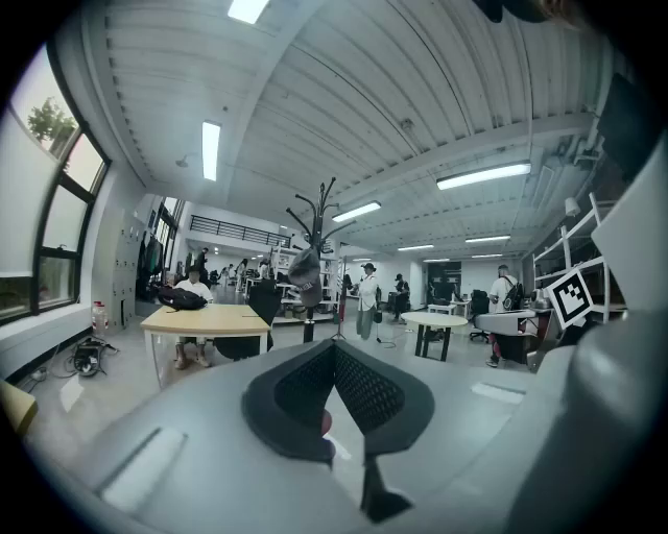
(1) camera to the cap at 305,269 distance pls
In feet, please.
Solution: 2.4 feet
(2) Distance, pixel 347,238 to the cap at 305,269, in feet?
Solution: 14.7 feet
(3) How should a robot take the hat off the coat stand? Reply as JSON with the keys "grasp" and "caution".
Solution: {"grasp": "Pinch the soft fabric gently and lift it up and off the hook", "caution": "Avoid pulling sideways, which could tip the stand"}
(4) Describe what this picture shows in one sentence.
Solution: A fisheye view from behind a gripper shows a bright, open workspace with tables, a coat stand, shelves and several people under a white ribbed ceiling.
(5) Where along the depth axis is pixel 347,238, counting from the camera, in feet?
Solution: 16.6 feet
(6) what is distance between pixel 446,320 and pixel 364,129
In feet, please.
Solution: 8.6 feet
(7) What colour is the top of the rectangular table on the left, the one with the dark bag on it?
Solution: The tabletop is a light yellowish wood colour.
